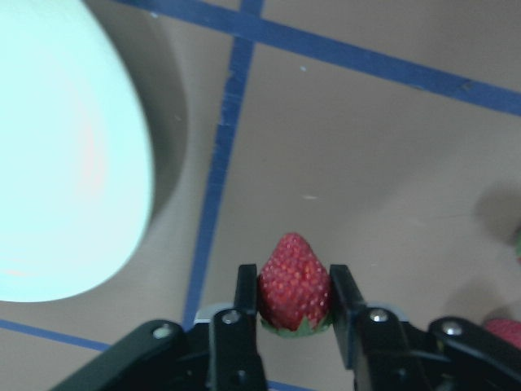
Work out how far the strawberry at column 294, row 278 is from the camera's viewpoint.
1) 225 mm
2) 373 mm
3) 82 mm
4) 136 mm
4

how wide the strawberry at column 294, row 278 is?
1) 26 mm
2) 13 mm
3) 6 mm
1

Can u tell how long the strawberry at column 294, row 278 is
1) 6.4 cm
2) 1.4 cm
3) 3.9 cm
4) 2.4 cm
3

